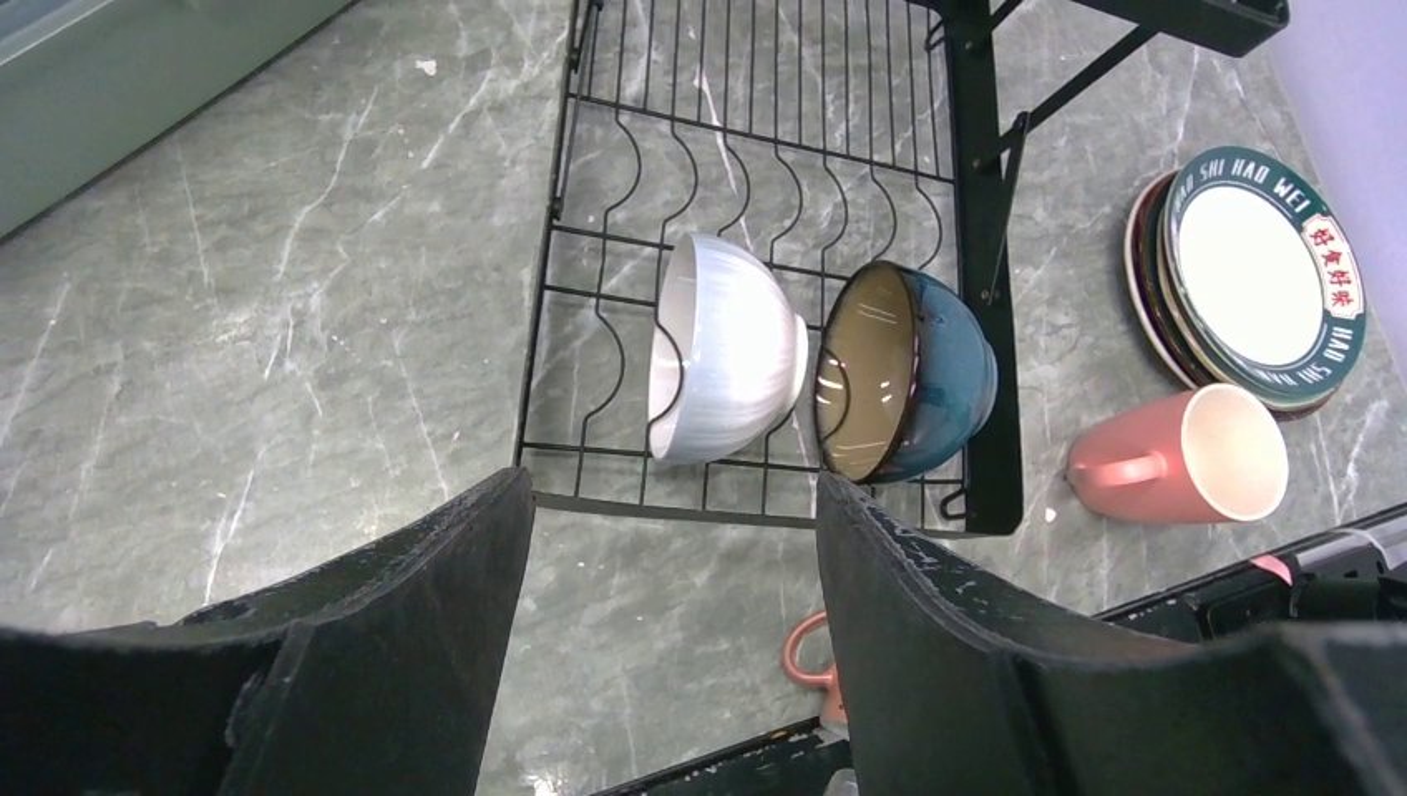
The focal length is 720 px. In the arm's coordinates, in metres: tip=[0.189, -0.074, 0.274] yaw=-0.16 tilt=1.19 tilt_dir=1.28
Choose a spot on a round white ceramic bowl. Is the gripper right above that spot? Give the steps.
Round white ceramic bowl: pixel (730, 322)
Going straight down, the gripper lands at: (546, 559)
Gap right in the picture ≈ 0.062 m
Gap up in the picture ≈ 0.098 m
Picture right, in the arm's axes = (cos(yaw), sin(yaw)) = (cos(-0.16), sin(-0.16)) = (0.987, -0.159)
Picture up, in the arm's axes = (-sin(yaw), cos(yaw)) = (0.159, 0.987)
Move = gap right × picture right + gap up × picture up = 0.062 × (0.987, -0.159) + 0.098 × (0.159, 0.987) = (0.077, 0.087) m
Goal = tip + move = (0.189, -0.074) + (0.077, 0.087) = (0.266, 0.013) m
Distance to move = √(0.077² + 0.087²) = 0.116 m
Lined up (within 0.02 m)? 0.116 ≥ 0.02, so no
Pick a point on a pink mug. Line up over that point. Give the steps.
Pink mug: pixel (1185, 460)
Going straight down, the gripper lands at: (546, 559)
Gap right in the picture ≈ 0.347 m
Gap up in the picture ≈ 0.058 m
Picture right, in the arm's axes = (cos(yaw), sin(yaw)) = (cos(-0.16), sin(-0.16)) = (0.987, -0.159)
Picture up, in the arm's axes = (-sin(yaw), cos(yaw)) = (0.159, 0.987)
Move = gap right × picture right + gap up × picture up = 0.347 × (0.987, -0.159) + 0.058 × (0.159, 0.987) = (0.352, 0.002) m
Goal = tip + move = (0.189, -0.074) + (0.352, 0.002) = (0.541, -0.072) m
Distance to move = √(0.352² + 0.002²) = 0.352 m
Already lined up (within 0.02 m)? 0.352 ≥ 0.02, so no
